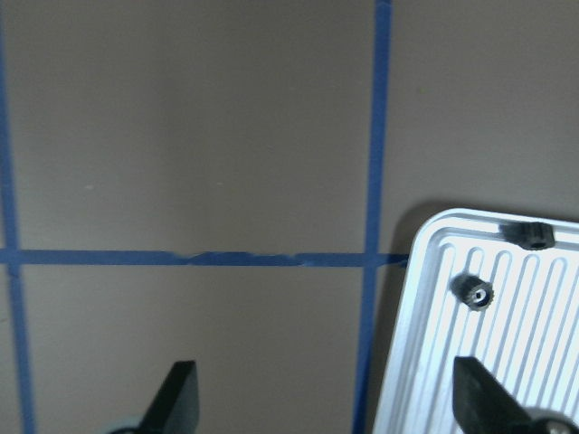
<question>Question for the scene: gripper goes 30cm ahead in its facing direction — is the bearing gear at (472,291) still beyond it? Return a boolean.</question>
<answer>False</answer>
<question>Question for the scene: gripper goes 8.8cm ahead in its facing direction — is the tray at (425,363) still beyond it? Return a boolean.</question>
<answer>True</answer>
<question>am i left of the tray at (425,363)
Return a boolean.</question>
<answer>True</answer>
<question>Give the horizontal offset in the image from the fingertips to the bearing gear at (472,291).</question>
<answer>It comes to 0.109m to the right.</answer>
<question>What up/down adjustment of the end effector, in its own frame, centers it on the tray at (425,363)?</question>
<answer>Move 0.063m down.</answer>
